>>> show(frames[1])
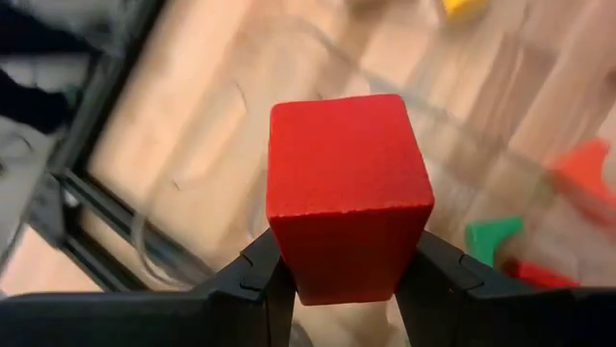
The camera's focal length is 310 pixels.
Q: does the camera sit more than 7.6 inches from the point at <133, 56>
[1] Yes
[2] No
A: 1
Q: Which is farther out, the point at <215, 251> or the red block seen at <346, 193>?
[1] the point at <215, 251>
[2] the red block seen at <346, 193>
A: 1
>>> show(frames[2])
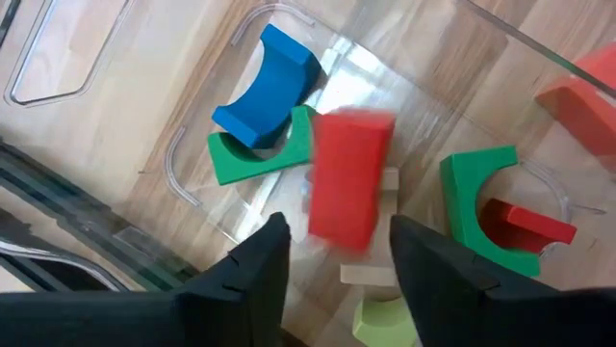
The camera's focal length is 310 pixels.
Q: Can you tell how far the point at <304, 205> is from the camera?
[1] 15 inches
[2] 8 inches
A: 2
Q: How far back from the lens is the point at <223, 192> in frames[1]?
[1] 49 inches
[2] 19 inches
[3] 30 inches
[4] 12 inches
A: 4
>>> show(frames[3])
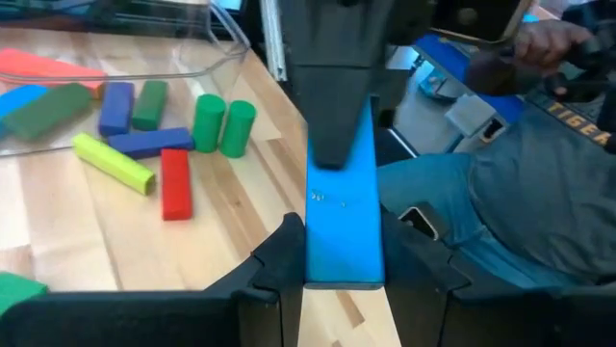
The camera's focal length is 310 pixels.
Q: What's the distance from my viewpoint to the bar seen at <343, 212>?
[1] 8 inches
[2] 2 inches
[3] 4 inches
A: 3
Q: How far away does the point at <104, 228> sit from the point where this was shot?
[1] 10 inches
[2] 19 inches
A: 1
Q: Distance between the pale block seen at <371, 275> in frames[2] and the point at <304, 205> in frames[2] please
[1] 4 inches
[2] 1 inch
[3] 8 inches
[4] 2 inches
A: 4
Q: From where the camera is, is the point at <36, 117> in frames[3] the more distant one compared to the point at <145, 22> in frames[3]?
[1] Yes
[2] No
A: 2
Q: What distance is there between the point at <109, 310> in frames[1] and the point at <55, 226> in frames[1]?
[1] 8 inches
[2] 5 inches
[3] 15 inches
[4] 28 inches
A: 3
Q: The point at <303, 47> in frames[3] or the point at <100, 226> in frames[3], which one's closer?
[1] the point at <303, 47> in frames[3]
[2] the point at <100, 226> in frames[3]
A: 1
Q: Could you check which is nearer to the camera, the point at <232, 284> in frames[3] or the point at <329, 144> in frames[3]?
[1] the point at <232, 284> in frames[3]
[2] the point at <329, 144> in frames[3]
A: 1
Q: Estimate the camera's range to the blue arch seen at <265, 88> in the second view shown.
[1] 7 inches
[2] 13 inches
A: 1
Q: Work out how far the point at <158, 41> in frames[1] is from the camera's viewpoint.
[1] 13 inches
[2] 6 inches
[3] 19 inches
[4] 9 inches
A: 1
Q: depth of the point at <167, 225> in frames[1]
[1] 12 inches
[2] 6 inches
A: 1
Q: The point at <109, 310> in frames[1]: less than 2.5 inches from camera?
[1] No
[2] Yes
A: 2
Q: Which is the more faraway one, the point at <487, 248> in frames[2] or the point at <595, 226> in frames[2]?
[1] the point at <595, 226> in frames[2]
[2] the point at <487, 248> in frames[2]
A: 1
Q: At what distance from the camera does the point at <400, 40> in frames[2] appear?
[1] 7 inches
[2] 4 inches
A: 1
